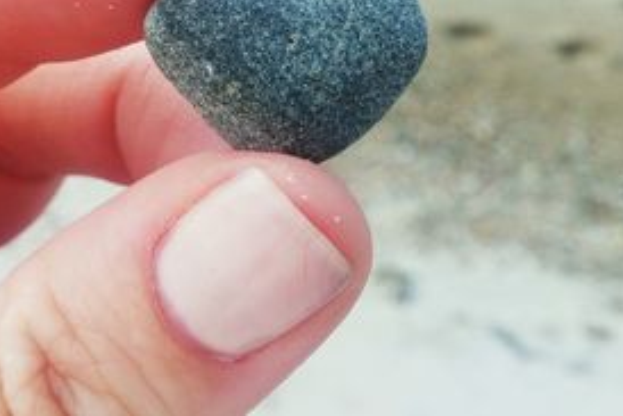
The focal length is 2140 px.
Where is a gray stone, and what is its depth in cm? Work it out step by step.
Position in the image: (289, 53)
Endpoints: (148, 44), (421, 57)
Size in pixels = sqrt((421 - 148)^2 + (57 - 44)^2) = 273 px
Physical size: about 2.2 cm
Distance = focal length * physical size / size in pixels = 2140 * 2.2 / 273 = 17.2 cm
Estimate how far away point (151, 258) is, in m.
0.17
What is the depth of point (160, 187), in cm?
17.1
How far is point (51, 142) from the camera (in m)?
0.22
